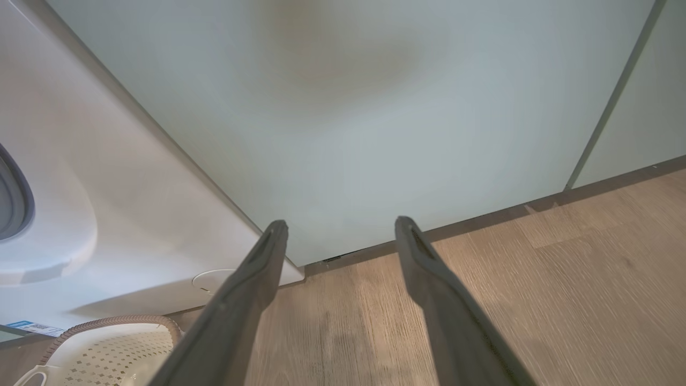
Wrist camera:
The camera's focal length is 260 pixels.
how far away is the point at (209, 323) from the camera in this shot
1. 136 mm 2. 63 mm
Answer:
2.
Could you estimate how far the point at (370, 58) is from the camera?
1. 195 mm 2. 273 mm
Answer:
1.
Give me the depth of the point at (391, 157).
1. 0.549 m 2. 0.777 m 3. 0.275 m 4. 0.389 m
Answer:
3.
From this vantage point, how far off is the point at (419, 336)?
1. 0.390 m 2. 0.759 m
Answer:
1.
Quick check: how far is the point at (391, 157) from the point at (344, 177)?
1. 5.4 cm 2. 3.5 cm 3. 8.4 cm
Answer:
1.
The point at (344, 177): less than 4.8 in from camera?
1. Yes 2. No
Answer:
2.
